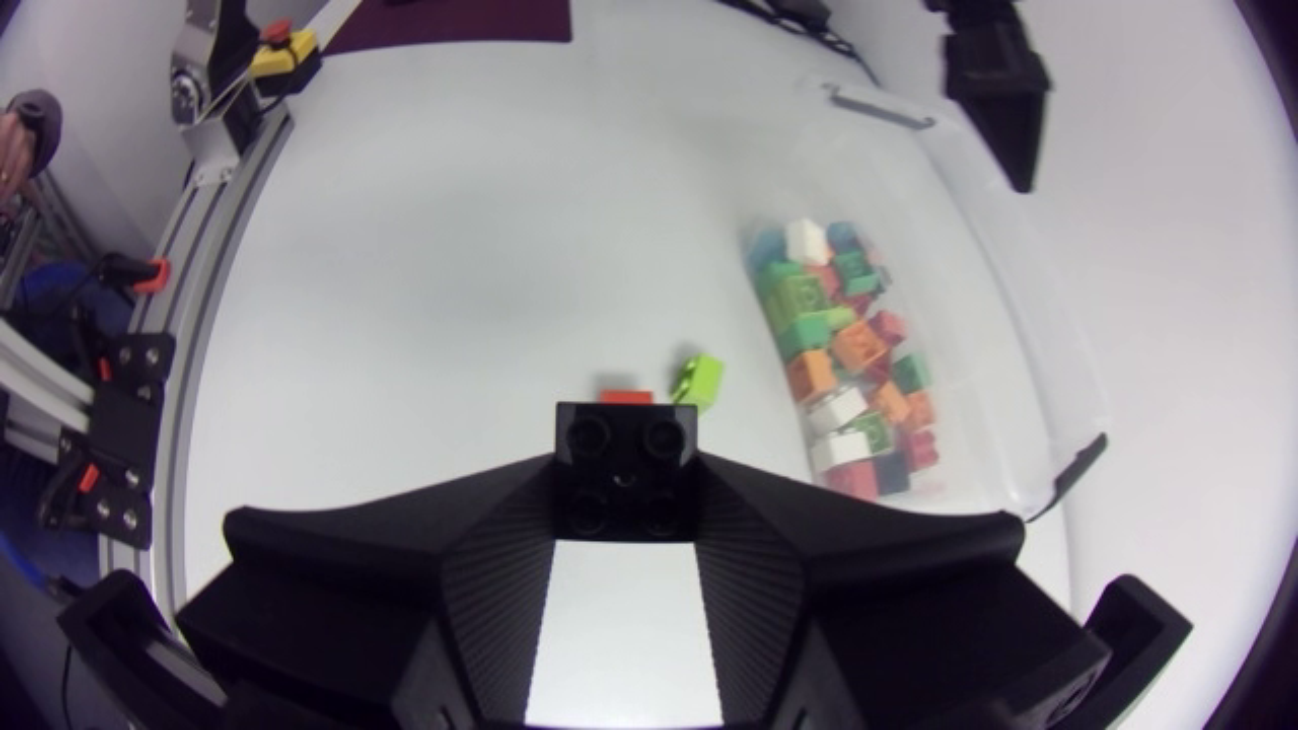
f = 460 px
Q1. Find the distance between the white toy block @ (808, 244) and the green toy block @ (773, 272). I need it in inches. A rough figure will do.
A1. 2 inches.

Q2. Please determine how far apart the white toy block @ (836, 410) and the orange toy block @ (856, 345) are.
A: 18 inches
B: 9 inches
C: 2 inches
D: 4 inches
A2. C

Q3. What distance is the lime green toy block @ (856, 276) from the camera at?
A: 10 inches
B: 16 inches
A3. A

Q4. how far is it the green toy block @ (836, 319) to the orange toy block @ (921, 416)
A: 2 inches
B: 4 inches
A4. B

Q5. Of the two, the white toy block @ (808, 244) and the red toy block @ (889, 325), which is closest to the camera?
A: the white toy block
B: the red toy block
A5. B

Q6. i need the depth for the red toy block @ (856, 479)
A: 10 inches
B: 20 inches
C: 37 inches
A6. A

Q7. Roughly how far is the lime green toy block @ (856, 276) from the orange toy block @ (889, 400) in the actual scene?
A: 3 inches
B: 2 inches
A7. A

